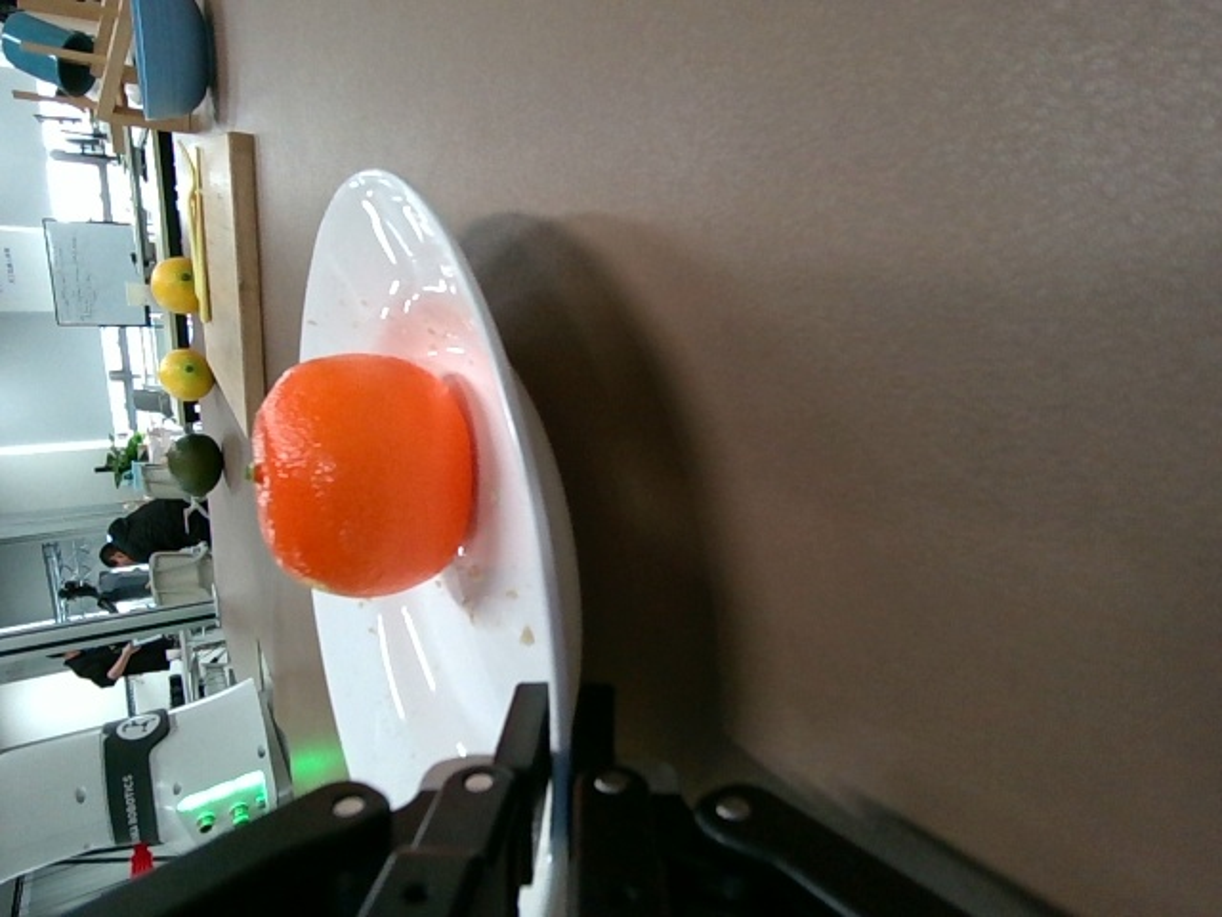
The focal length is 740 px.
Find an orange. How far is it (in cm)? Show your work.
Location: (367, 474)
Edges: (367, 352), (367, 598)
Apparent size = 598 - 352 = 246 px
Physical size ≈ 6.8 cm
Depth = focal length × physical size / apparent size = 740 × 6.8 / 246 = 20.5 cm
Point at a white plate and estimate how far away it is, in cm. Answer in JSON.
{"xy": [392, 251], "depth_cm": 21.1}
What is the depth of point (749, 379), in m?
0.128
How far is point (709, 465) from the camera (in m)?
0.139
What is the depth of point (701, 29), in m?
0.129
